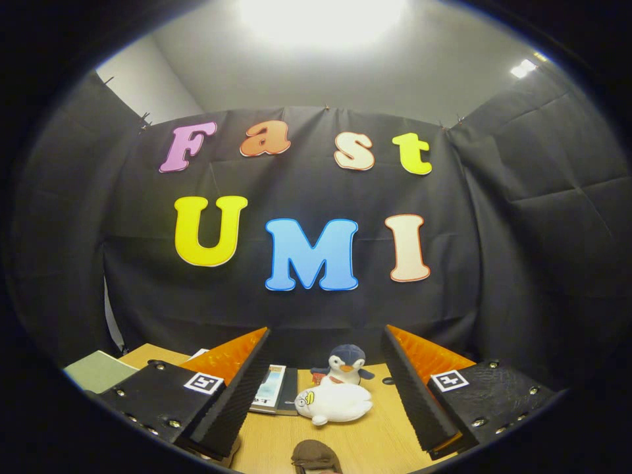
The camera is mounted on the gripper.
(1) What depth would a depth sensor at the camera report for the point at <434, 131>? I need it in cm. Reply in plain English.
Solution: Seen from the camera, the point at <434, 131> lies at a depth of 101.3 cm.
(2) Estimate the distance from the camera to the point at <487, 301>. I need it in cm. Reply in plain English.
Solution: From the lens, the point at <487, 301> is about 70.6 cm away.
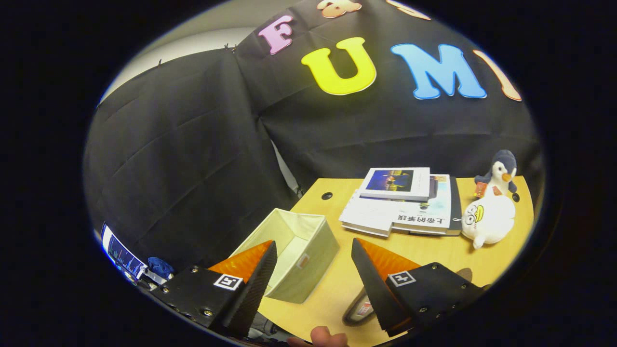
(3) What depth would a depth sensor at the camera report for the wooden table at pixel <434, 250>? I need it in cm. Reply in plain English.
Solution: Seen from the camera, the wooden table at pixel <434, 250> lies at a depth of 30.0 cm.
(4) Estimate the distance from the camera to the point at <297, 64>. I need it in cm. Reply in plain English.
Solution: From the lens, the point at <297, 64> is about 62.9 cm away.
